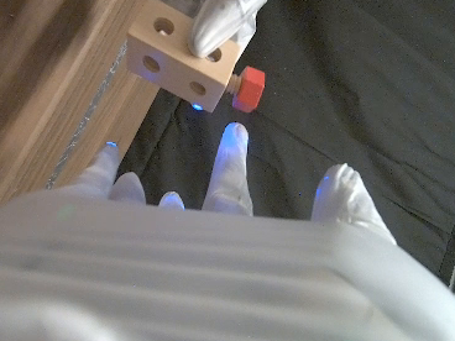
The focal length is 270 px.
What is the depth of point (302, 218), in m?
0.64
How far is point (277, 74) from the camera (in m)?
0.68
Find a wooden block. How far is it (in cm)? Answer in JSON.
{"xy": [193, 77], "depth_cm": 15.8}
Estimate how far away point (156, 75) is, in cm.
16.7
